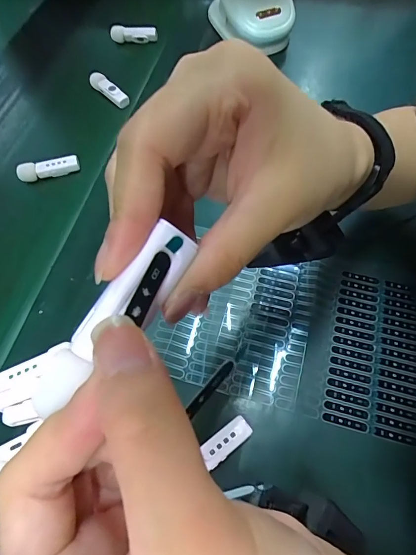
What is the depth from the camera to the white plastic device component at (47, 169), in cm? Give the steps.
Edges: (16, 174), (79, 164)
Real size parallel to the image plane ≈ 7.1 cm
Size in pixels = sqrt((79 - 16)^2 + (174 - 164)^2) = 64 px
Focal length ≈ 370 px
Distance = focal length * real size / size in pixels = 370 * 7.1 / 64 = 41.0 cm
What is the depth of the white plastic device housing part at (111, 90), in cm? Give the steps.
Edges: (90, 74), (127, 106)
Real size parallel to the image plane ≈ 6.1 cm
Size in pixels = sqrt((127 - 90)^2 + (106 - 74)^2) = 49 px
Distance = focal length * real size / size in pixels = 370 * 6.1 / 49 = 46.1 cm
